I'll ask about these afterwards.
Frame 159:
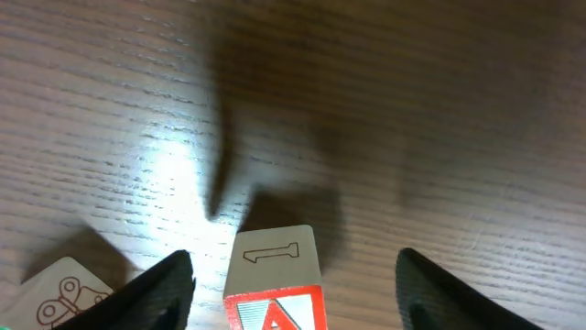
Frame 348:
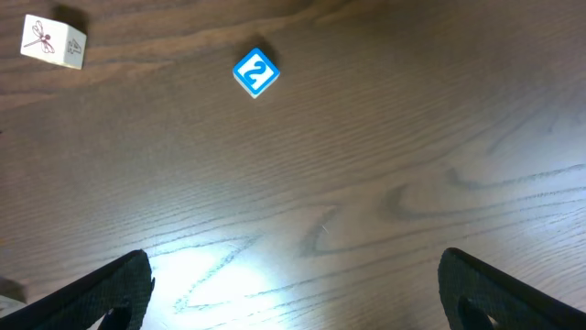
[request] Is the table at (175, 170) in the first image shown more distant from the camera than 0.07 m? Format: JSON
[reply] {"result": true}
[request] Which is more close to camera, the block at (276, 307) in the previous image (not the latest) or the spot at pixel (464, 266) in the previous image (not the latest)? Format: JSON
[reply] {"result": "block at (276, 307) in the previous image (not the latest)"}
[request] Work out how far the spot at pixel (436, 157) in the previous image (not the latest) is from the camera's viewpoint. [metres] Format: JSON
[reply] {"result_m": 0.103}
